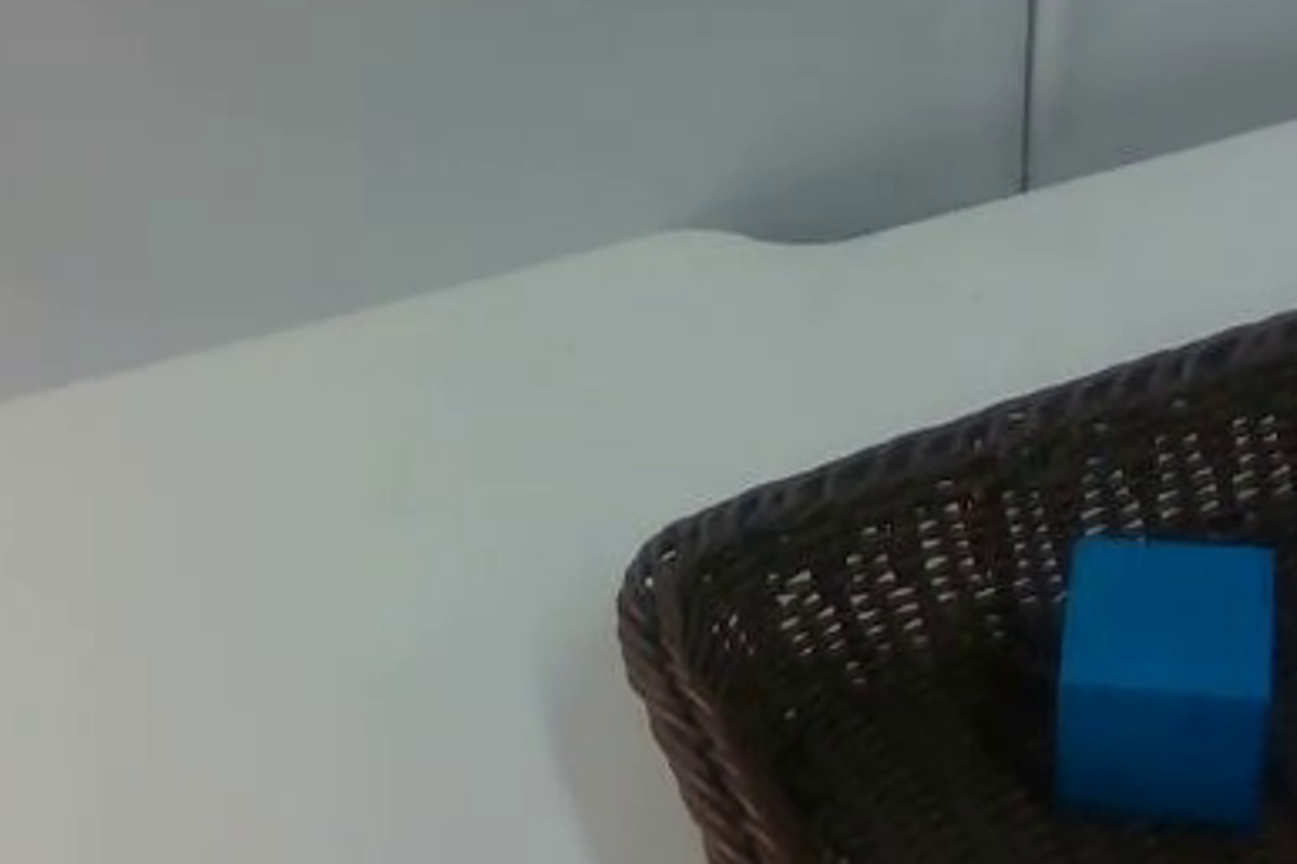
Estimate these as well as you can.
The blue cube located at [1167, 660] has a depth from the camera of 49.4cm.
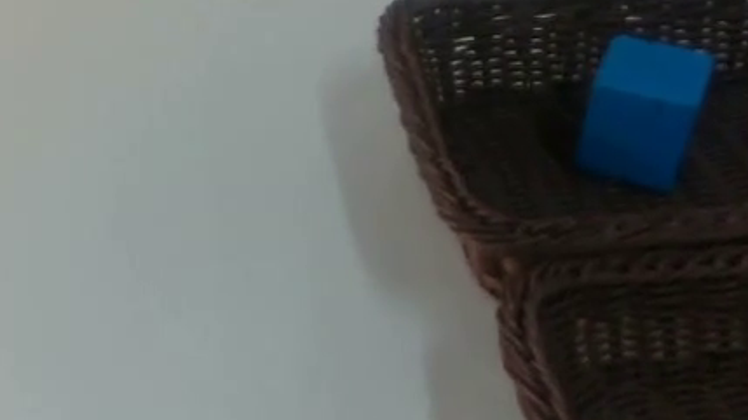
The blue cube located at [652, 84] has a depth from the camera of 51.6cm.
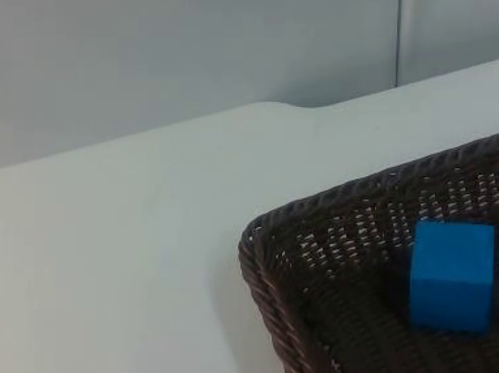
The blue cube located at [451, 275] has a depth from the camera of 49.0cm.
